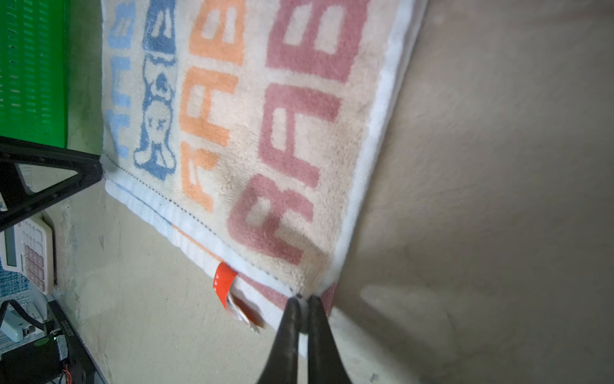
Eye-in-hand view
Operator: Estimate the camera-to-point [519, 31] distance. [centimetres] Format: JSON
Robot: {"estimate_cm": 6.4}
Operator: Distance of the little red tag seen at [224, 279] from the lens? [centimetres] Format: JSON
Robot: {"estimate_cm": 13.4}
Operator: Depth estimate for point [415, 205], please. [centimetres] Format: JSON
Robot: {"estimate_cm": 8.2}
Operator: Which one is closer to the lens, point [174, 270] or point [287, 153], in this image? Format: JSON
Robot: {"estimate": "point [287, 153]"}
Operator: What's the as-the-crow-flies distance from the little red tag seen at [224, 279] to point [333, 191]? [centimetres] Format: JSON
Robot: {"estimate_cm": 8.9}
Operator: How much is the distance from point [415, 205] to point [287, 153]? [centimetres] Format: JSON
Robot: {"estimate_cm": 5.8}
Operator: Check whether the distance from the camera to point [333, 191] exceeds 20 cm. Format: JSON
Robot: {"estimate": false}
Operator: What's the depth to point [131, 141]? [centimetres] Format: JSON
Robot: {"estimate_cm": 18.5}
